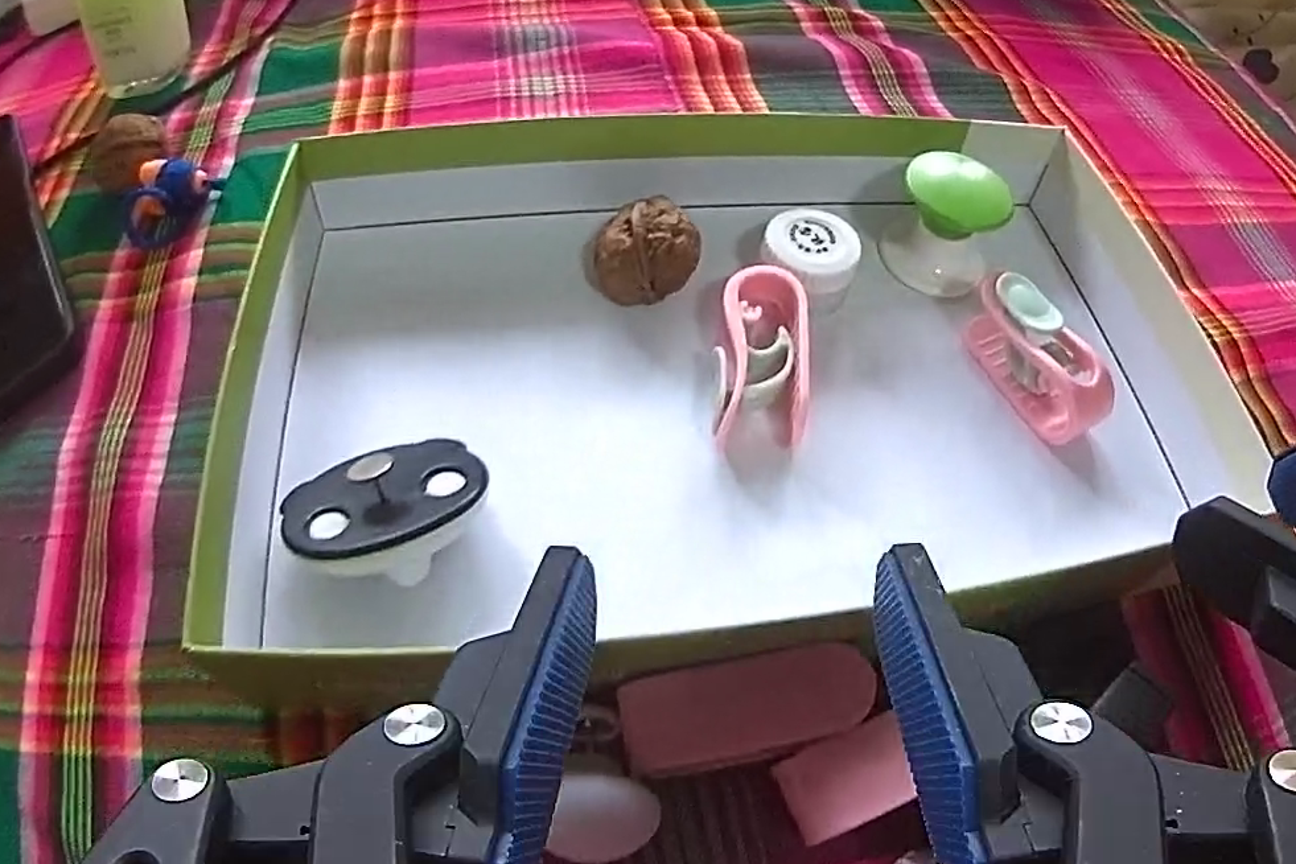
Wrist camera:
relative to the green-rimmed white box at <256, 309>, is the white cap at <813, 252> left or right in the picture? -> right
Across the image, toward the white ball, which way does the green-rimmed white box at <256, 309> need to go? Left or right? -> right
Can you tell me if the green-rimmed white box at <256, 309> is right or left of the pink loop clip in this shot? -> left
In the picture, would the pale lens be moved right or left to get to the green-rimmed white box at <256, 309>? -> left
